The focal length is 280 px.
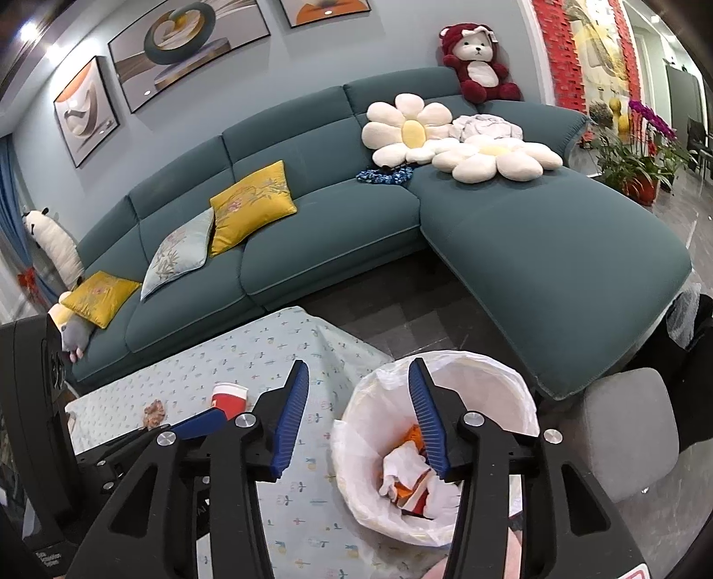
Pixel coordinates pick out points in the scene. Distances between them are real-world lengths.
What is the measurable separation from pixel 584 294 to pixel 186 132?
192.3cm

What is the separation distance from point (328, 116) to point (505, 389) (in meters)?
1.478

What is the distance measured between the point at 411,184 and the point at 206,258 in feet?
2.980

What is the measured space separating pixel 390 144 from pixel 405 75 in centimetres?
51.8

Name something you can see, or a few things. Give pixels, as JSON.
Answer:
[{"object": "grey stool", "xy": [623, 427]}]

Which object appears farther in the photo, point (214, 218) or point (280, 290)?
point (214, 218)

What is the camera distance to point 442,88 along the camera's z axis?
1.211 meters

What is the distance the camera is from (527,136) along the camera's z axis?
98.6 centimetres

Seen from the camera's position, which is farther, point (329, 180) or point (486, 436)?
point (329, 180)

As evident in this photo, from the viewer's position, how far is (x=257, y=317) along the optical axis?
103.8 cm

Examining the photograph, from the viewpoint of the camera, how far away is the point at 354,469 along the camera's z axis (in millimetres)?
306

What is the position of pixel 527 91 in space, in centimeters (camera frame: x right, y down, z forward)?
(99.1, -121.5, 103.7)

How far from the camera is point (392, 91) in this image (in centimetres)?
119.9

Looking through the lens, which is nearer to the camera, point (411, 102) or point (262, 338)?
point (262, 338)

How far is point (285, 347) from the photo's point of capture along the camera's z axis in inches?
20.04

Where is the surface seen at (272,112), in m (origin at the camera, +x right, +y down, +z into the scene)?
(-0.462, -1.005, 1.182)

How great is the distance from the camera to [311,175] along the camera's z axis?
49.74 inches

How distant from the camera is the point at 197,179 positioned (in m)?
1.249
